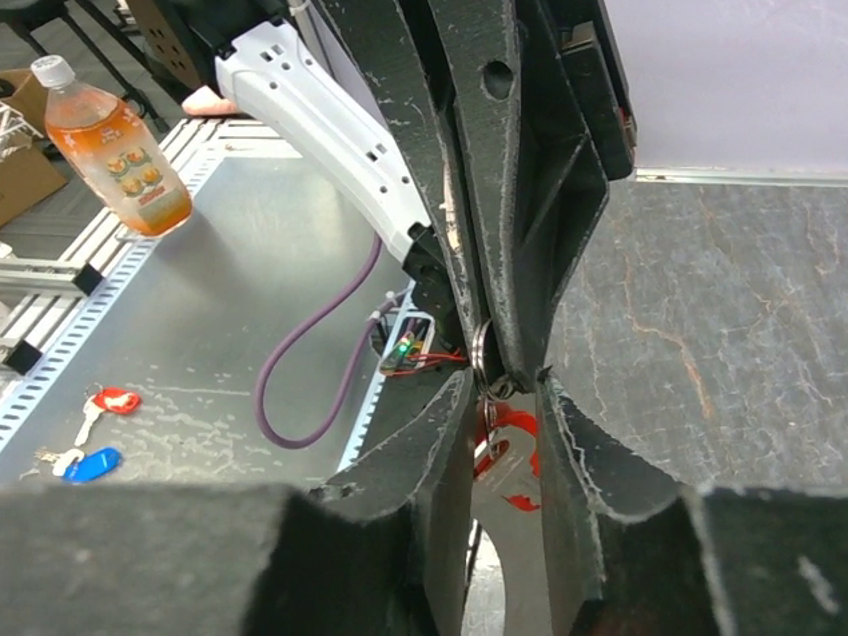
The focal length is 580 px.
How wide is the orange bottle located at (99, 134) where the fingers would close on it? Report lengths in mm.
86 millimetres.
